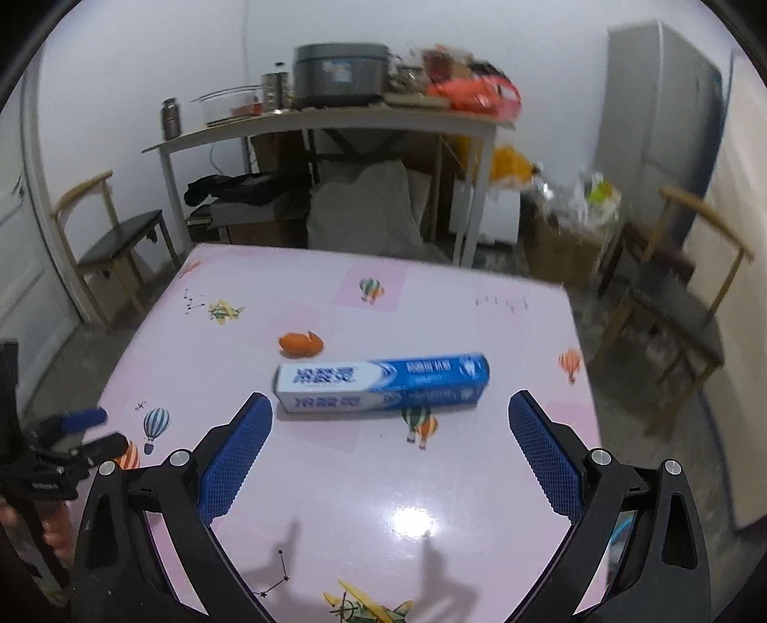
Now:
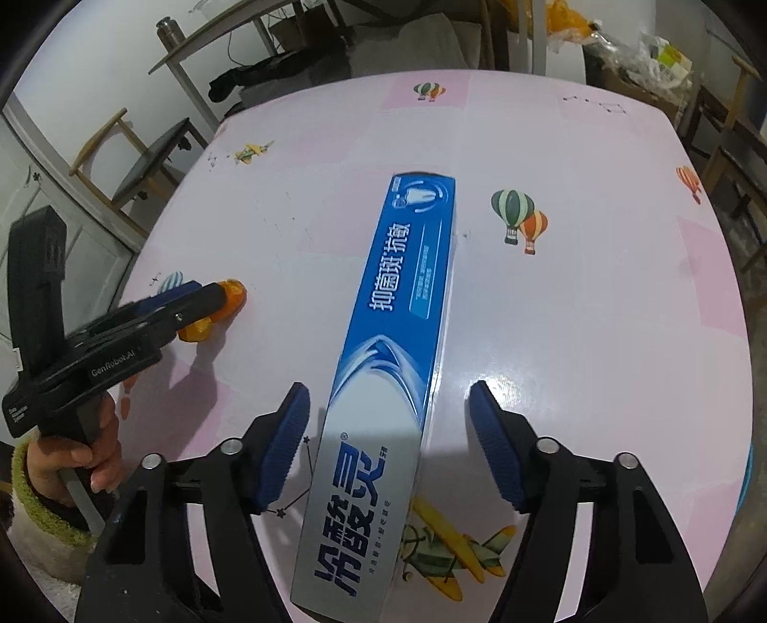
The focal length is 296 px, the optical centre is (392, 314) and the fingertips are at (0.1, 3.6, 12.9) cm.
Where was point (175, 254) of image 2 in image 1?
[155, 388]
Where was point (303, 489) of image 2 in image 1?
[278, 579]
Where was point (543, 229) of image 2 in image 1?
[434, 431]
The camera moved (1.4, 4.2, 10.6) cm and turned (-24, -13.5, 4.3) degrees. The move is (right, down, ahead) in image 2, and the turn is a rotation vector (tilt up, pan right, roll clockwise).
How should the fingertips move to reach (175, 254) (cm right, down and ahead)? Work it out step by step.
In image 1: (155, 388)
Lens distortion: too large to triangulate
Depth ≈ 23.9 cm
Right of the camera ≈ -22.2 cm
Down from the camera ≈ -6.2 cm
From the fingertips = (right, down, depth) - fingertips = (-22.2, -6.2, 23.9) - (0.1, 3.6, 12.9) = (-22.3, -9.8, 11.0) cm
Between the fingers? no
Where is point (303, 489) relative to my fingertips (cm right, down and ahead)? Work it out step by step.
In image 1: (278, 579)
Lens distortion: too large to triangulate
Depth ≈ 12.7 cm
Right of the camera ≈ -4.5 cm
Down from the camera ≈ 8.9 cm
From the fingertips = (right, down, depth) - fingertips = (-4.5, 8.9, 12.7) - (0.1, 3.6, 12.9) = (-4.6, 5.3, -0.2) cm
Between the fingers? no
